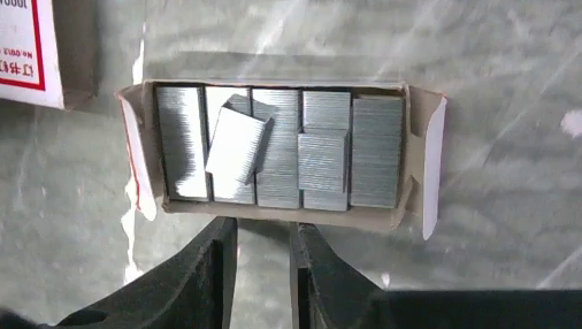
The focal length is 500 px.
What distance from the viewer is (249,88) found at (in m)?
0.135

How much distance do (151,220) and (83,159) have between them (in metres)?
0.029

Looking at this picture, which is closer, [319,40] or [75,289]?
[319,40]

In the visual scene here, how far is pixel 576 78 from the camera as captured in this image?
12.3 centimetres

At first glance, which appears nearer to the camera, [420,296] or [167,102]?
[420,296]

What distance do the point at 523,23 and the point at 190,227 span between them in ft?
0.365

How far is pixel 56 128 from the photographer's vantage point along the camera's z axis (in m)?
0.155

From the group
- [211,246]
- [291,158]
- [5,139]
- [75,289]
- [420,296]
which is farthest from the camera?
[75,289]

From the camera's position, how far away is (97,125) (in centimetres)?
15.2

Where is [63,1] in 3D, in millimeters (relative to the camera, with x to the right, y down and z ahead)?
(-58, -42, 126)

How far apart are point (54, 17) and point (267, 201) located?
0.242ft

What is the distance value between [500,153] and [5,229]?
16.6cm

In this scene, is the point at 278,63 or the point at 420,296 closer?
the point at 420,296

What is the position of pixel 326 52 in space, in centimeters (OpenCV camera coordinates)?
(0.9, -2.9, 13.1)

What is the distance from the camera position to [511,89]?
4.98 inches

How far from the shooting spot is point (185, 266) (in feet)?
0.339

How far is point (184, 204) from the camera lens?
0.151 metres

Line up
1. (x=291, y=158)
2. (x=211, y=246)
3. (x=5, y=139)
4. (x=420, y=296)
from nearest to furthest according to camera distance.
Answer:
(x=420, y=296), (x=211, y=246), (x=291, y=158), (x=5, y=139)

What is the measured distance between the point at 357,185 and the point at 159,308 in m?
0.072

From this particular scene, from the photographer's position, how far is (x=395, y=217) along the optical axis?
0.458 ft

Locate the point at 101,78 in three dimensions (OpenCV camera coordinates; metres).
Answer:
(-0.056, -0.025, 0.146)

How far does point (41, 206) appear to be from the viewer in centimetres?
16.8

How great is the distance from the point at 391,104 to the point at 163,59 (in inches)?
2.53
